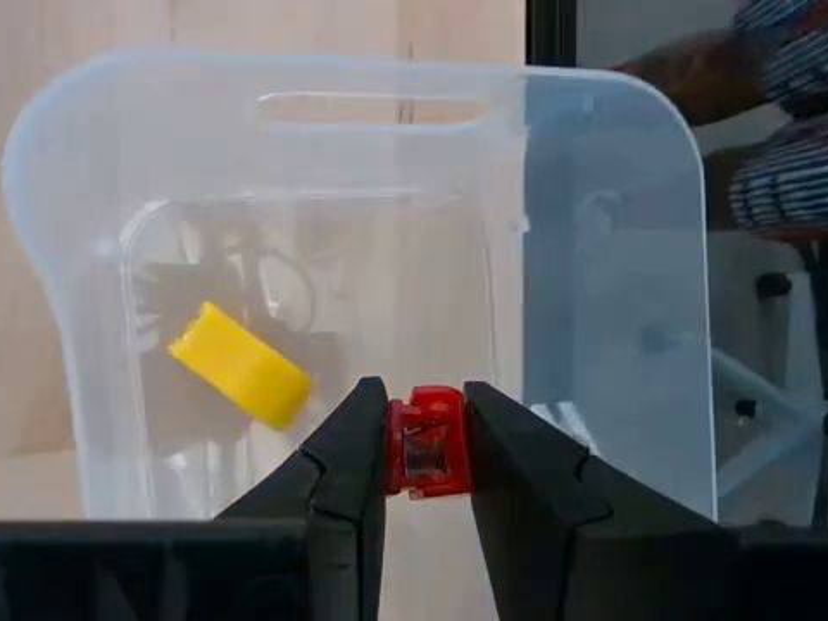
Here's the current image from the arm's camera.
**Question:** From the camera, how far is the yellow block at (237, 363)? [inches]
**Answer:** approximately 6.0 in

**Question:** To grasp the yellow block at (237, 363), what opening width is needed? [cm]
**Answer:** approximately 1.7 cm

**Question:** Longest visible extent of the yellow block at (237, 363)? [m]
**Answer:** approximately 0.038 m

